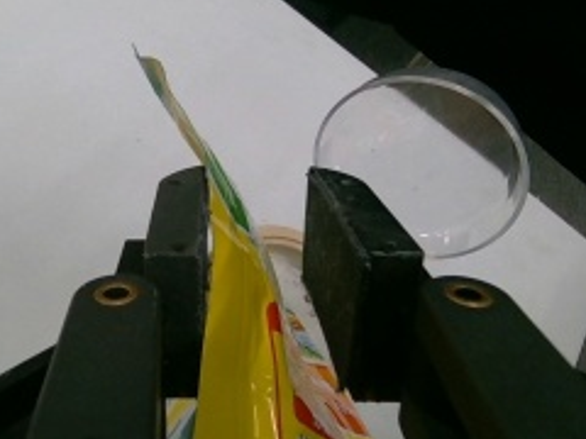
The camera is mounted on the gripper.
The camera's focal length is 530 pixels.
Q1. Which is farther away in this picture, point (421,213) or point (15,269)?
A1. point (15,269)

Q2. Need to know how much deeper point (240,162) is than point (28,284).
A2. approximately 94 millimeters

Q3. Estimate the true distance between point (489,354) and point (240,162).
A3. approximately 310 millimeters

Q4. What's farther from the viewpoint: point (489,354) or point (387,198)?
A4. point (387,198)

